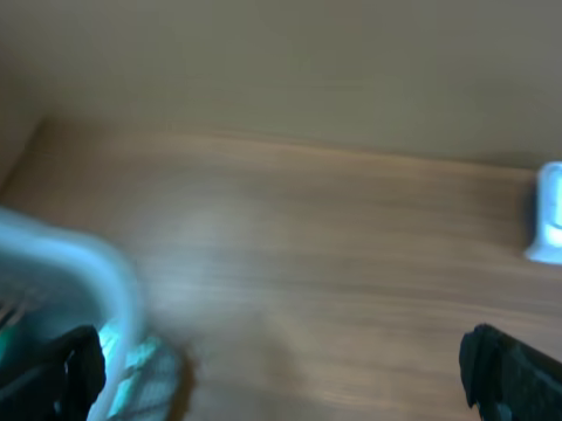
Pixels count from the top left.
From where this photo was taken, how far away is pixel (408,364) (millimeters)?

approx. 484 mm

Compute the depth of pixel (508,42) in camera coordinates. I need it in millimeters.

approx. 404 mm

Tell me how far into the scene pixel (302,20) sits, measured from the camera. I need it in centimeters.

approx. 42.7 cm

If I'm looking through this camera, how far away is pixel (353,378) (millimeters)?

approx. 482 mm

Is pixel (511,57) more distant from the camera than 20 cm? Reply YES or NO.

YES

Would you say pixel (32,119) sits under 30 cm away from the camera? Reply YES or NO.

NO

